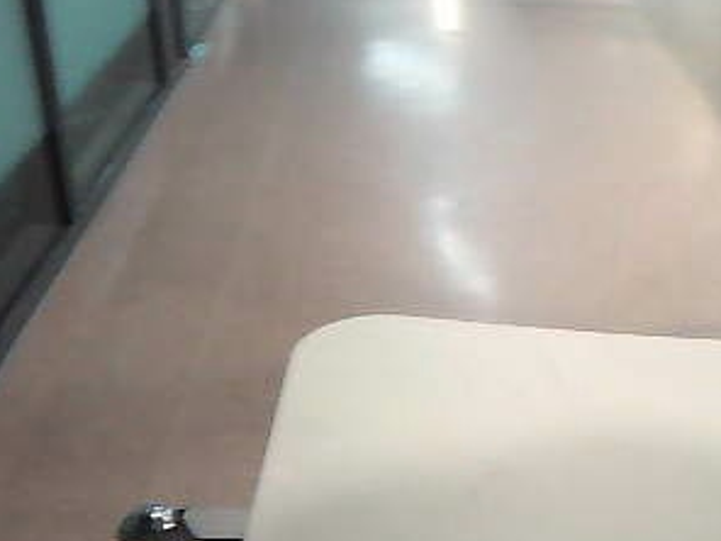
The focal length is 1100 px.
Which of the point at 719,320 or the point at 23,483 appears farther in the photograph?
the point at 719,320

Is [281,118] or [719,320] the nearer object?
[719,320]

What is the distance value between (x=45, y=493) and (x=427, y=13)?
302.9 cm

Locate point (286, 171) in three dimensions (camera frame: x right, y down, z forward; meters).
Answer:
(-0.190, -0.256, 2.930)

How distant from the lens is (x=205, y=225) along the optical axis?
2.640 metres

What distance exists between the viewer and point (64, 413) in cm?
195.0

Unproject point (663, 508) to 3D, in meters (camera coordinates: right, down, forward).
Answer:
(0.131, 0.104, 0.467)

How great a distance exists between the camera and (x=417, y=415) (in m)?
0.539

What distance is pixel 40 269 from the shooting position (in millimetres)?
2348

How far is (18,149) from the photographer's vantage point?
2302mm

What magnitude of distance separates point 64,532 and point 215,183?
4.382ft

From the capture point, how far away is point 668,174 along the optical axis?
2851 millimetres

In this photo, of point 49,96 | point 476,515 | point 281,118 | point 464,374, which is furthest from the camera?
point 281,118

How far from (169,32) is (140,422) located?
1907 millimetres

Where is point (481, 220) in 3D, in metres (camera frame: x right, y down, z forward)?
(0.286, -0.120, 2.622)

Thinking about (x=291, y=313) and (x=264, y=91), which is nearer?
(x=291, y=313)

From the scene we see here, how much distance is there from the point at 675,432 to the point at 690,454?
0.018 meters

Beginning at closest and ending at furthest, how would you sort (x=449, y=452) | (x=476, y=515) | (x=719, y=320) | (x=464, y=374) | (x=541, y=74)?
(x=476, y=515) → (x=449, y=452) → (x=464, y=374) → (x=719, y=320) → (x=541, y=74)

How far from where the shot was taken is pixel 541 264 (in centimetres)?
239.2

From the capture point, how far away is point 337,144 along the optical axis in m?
3.094

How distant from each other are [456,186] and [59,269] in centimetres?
97.0

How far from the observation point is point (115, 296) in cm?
233.4

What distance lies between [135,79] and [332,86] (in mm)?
625
